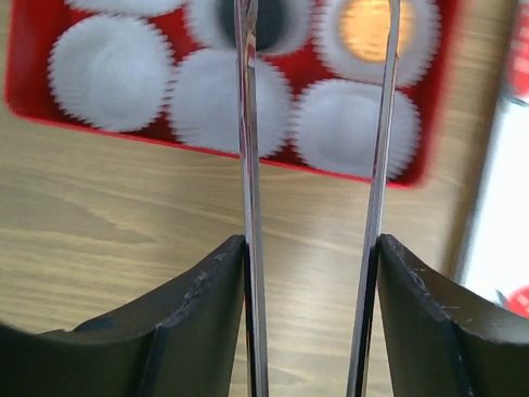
For the paper cup located at column 111, row 63, the width is 7.4 cm.
The red box located at column 41, row 16 appears at a camera distance of 24.7 cm.
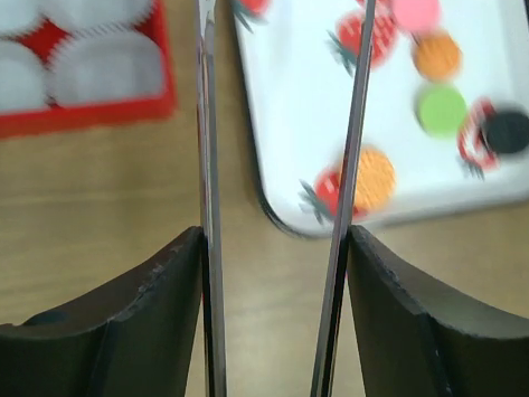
For the orange cookie located at column 438, row 56, the width is 4.2 cm.
The orange cookie located at column 438, row 56 appears at a camera distance of 37.8 cm.
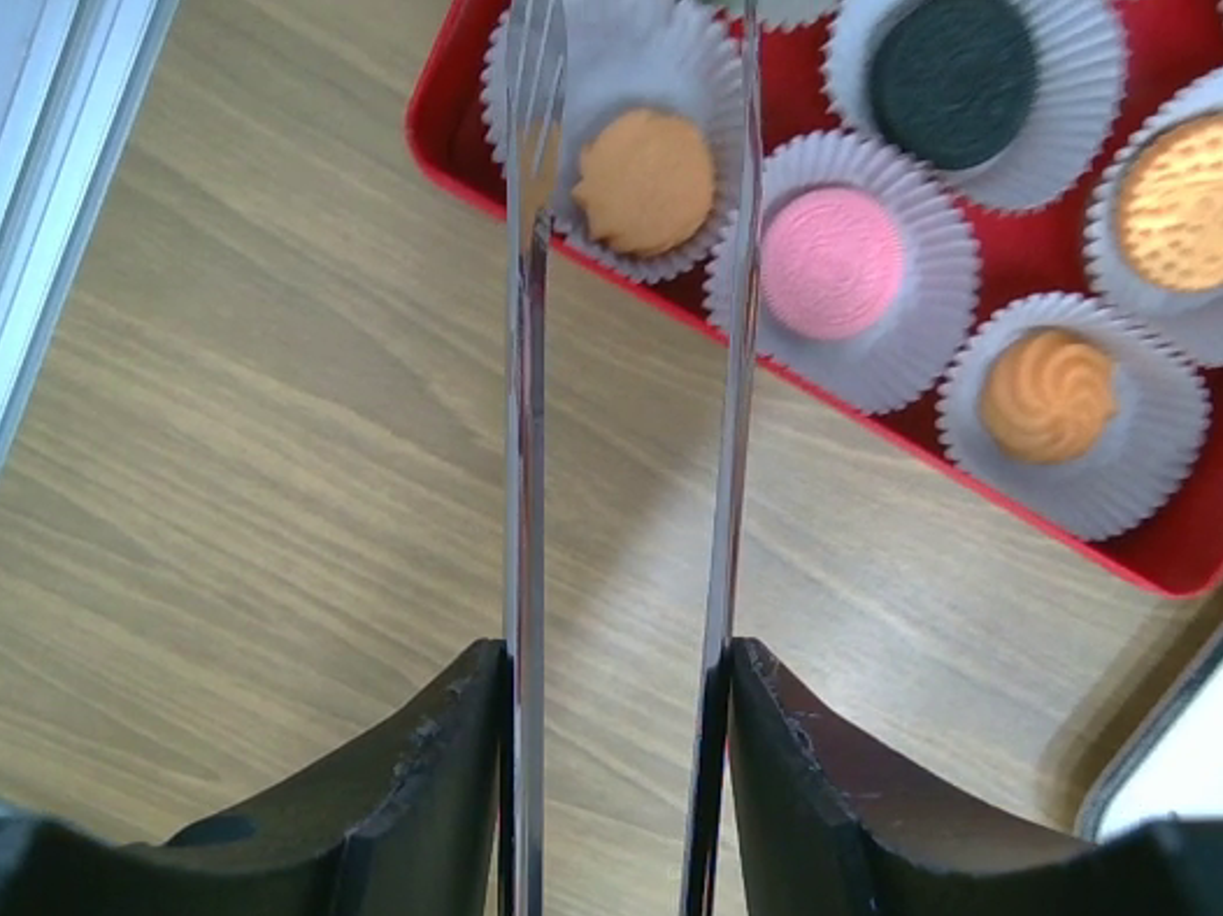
For the round orange cookie located at column 1049, row 405, the width is 4.1 cm.
The pink cookie located at column 833, row 266 appears at a camera distance of 27.3 cm.
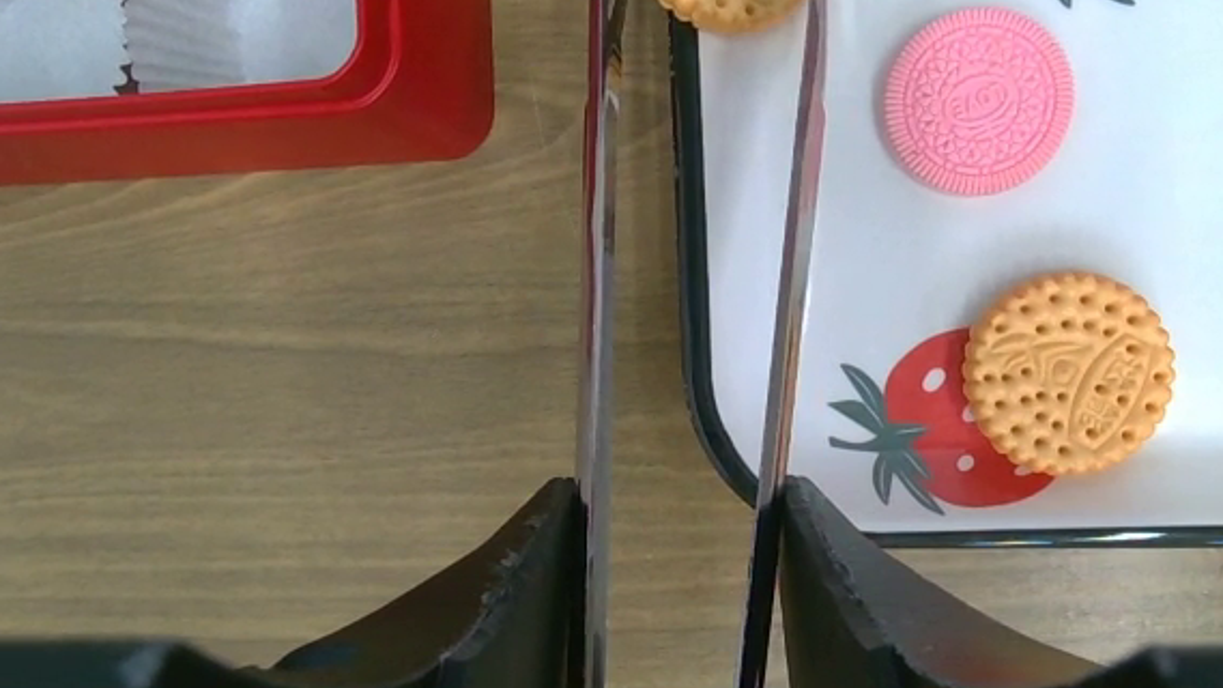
For the orange round cookie located at column 1071, row 355, the width is 4.7 cm.
The tray located at column 1176, row 194 appears at a camera distance of 20.2 cm.
